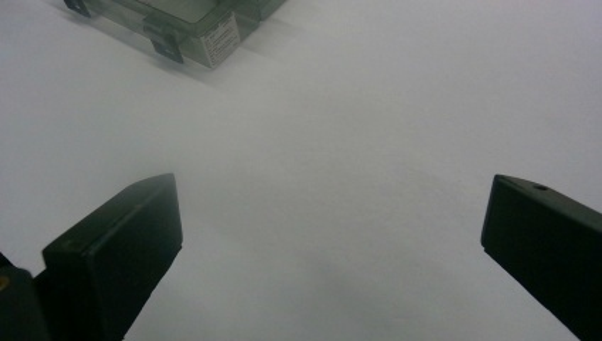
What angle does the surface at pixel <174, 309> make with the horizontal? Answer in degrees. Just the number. 0
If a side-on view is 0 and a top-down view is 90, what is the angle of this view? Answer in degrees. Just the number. 61
